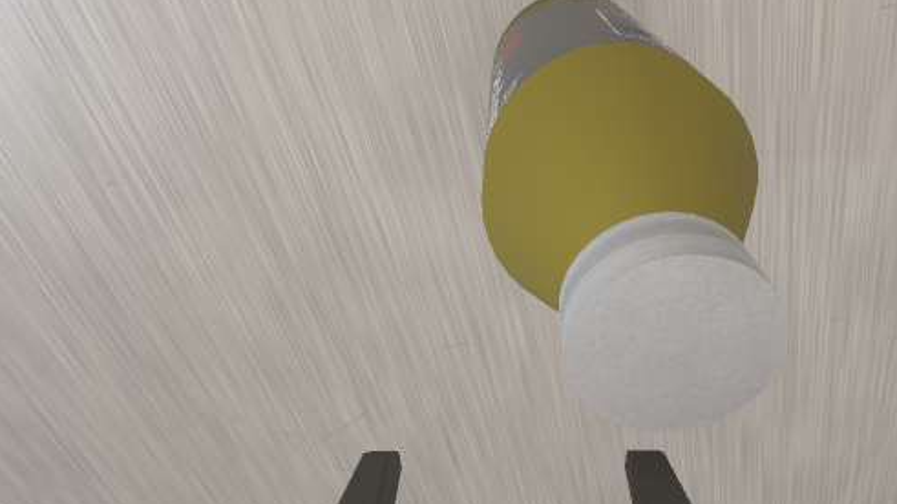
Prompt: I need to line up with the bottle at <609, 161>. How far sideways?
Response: right 1.5 cm

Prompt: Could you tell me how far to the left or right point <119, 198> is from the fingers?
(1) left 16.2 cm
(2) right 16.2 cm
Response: 1

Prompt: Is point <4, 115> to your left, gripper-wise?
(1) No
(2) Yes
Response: 2

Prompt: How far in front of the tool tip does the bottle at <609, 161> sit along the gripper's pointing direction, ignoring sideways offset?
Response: 2.3 cm

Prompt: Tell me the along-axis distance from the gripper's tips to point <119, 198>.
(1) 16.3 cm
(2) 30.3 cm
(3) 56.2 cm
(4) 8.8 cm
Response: 1

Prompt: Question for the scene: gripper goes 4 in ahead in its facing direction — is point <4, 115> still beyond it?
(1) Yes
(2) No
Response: 1

